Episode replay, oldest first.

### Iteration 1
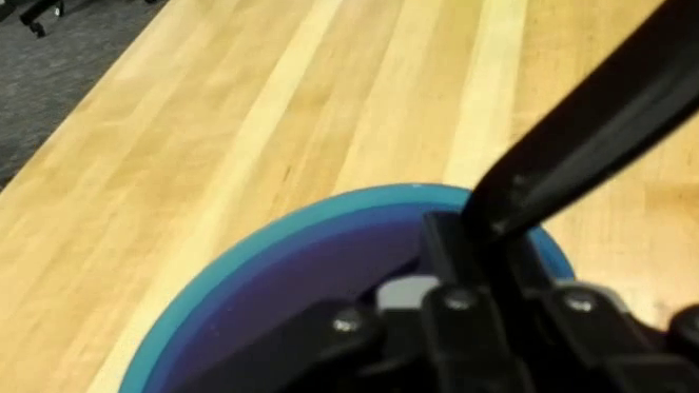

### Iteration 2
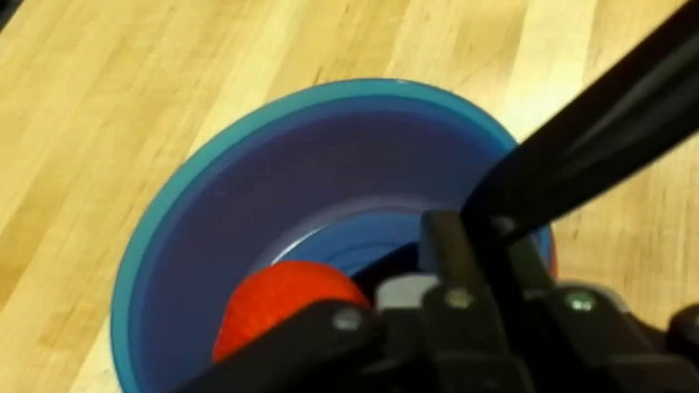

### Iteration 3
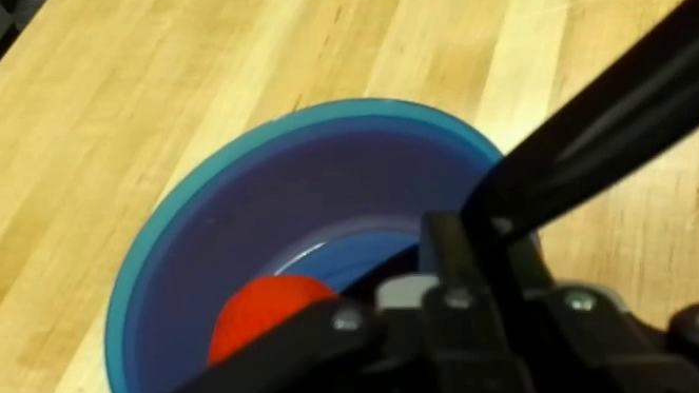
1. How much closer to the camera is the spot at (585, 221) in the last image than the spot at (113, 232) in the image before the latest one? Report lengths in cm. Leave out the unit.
6.3
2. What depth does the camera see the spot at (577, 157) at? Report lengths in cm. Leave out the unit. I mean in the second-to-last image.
12.1
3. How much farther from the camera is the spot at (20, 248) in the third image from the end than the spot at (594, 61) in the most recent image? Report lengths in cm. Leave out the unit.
12.7
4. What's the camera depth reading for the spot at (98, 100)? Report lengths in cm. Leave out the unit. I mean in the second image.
38.0
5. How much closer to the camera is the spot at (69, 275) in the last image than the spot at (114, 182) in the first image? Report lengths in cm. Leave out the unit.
12.6
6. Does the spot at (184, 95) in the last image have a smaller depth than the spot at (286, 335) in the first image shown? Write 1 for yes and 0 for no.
0
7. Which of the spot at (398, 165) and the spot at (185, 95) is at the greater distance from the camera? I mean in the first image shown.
spot at (185, 95)
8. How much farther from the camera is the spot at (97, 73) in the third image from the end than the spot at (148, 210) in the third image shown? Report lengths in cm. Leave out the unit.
345.7
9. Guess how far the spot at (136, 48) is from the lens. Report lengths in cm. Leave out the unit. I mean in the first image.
63.2
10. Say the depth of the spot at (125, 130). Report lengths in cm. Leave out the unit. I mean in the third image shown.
37.9
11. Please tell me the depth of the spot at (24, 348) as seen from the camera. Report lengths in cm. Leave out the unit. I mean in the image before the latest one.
29.9
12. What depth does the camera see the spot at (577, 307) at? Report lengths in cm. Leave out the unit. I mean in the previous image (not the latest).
12.6
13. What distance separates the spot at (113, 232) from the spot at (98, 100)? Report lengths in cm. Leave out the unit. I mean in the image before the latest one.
8.9
